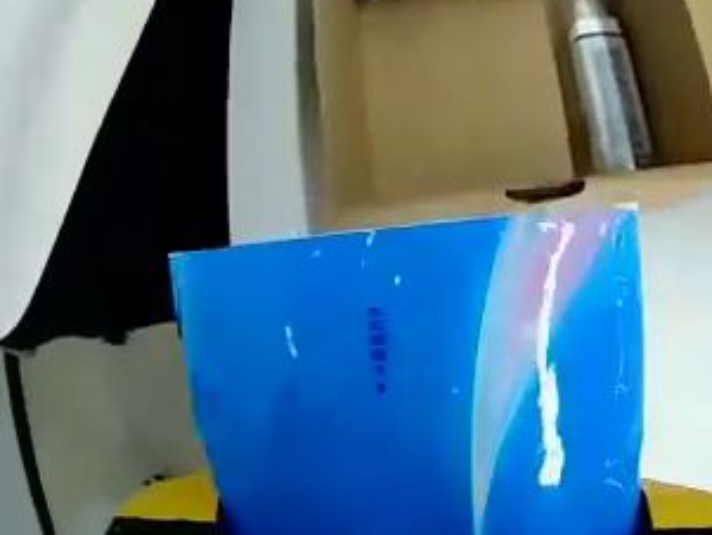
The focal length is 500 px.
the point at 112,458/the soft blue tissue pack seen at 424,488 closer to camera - The soft blue tissue pack seen at 424,488.
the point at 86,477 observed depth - 122.0 cm.
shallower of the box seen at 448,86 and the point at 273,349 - The point at 273,349.
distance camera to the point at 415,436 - 7.3 cm.
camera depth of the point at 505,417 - 7.0 cm.
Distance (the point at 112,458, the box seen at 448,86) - 134.2 cm.
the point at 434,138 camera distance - 26.1 cm.
